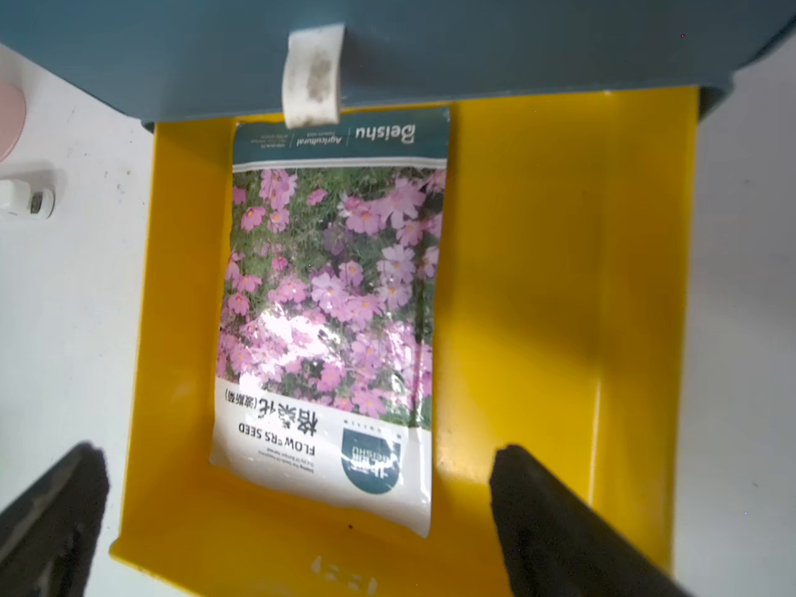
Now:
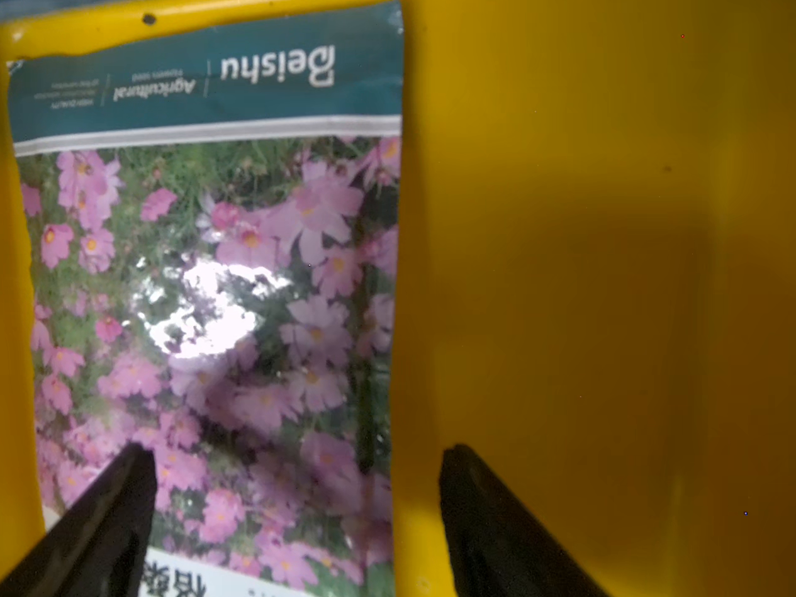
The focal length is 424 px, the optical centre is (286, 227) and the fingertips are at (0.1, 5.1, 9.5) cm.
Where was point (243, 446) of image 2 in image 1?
[349, 331]
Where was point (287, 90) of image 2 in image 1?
[389, 144]
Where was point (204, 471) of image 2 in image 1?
[324, 347]
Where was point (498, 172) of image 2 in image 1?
[496, 192]
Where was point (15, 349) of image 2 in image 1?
[213, 282]
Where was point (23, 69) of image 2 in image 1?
[243, 127]
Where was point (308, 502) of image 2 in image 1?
[384, 363]
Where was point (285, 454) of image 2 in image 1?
[373, 335]
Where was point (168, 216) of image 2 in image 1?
[321, 202]
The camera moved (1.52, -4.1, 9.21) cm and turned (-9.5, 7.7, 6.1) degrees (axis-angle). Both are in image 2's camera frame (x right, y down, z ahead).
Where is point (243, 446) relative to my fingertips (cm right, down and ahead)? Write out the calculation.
Same point in image 1: (349, 331)
Lens distortion: small
Without the rotation = (349, 331) rotated by (9.5, -7.7, -6.1) degrees = (297, 254)
Parallax in y = 254 - 446 = -192 px
Pixels from centre = 254 - 227 = 27 px
Depth = (focal length * move down - pixels from centre * move ahead) / parallax = (424 * (-4.1) - 27 * 9.21) / (-192) = (-1738.4 - 248.67) / (-192) = -1987.07 / (-192) = 10.3 cm
Right of the camera ~ -1.1 cm
Down from the camera ~ 5.0 cm
From the fingertips = (right, down, depth) - fingertips = (-1.1, 5.0, 10.3) - (0.1, 5.1, 9.5) = (-1.2, -0.1, 0.8) cm
Between the fingers? maybe
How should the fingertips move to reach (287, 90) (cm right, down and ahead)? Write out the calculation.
Same point in image 1: (389, 144)
Lens distortion: small
Without the rotation = (389, 144) rotated by (9.5, -7.7, -6.1) degrees = (320, 63)
Parallax in x = 320 - 287 = 33 px
Pixels from centre = 320 - 286 = 34 px
Depth = (focal length * move right - pixels from centre * move ahead) / parallax = (424 * 1.52 - 34 * 9.21) / 33 = (644.48 - 313.14) / 33 = 331.34 / 33 = 10.0 cm
Right of the camera ~ 0.0 cm
Down from the camera ~ -3.0 cm
From the fingertips = (right, down, depth) - fingertips = (0.0, -3.0, 10.0) - (0.1, 5.1, 9.5) = (-0.1, -8.1, 0.5) cm
Between the fingers? no
